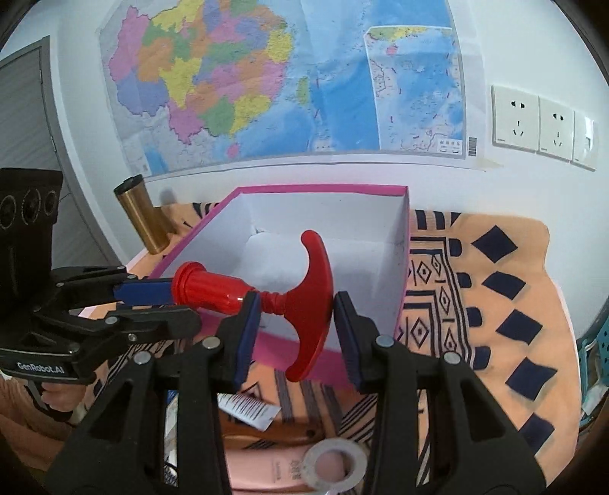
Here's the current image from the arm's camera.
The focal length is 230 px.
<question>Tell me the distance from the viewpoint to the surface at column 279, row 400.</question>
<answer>21.0 centimeters.</answer>
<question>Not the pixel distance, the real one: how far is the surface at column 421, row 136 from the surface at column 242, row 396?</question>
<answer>39.6 centimeters.</answer>
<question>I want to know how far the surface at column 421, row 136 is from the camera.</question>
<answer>27.1 centimeters.</answer>
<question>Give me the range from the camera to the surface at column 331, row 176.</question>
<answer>37.6 centimeters.</answer>
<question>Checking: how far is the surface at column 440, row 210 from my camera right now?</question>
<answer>31.9 centimeters.</answer>
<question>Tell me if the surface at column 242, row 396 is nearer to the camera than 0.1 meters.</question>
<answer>No.</answer>
